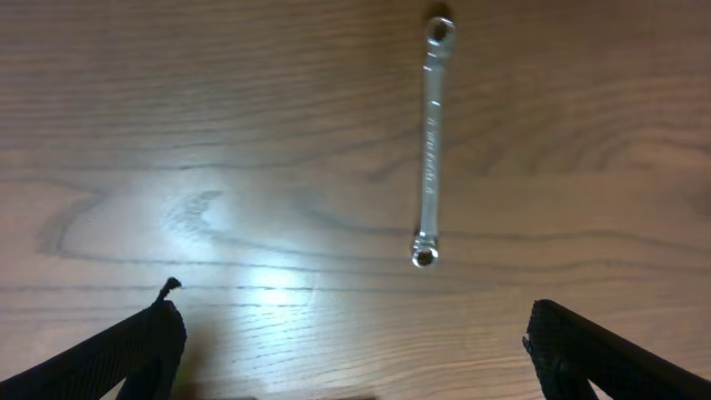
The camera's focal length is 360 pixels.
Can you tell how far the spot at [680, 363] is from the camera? About 33.0 centimetres.
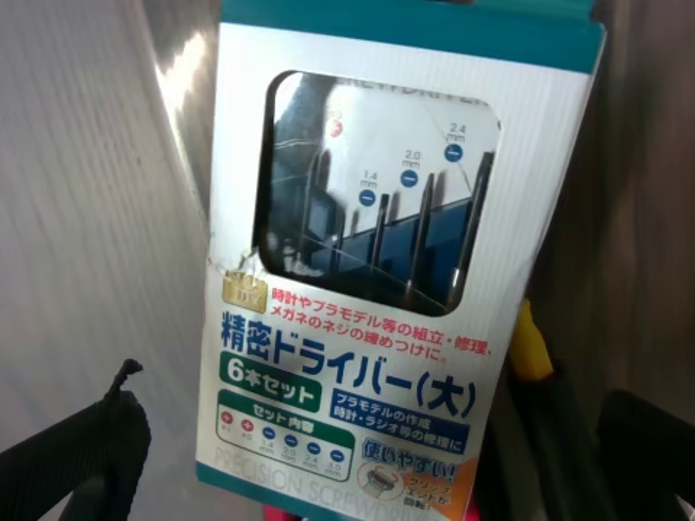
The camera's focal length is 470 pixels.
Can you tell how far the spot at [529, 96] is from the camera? About 8.6 centimetres.
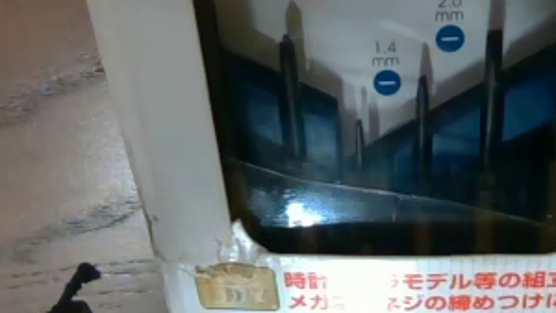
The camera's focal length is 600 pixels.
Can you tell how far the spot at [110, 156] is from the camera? About 11.1 centimetres.
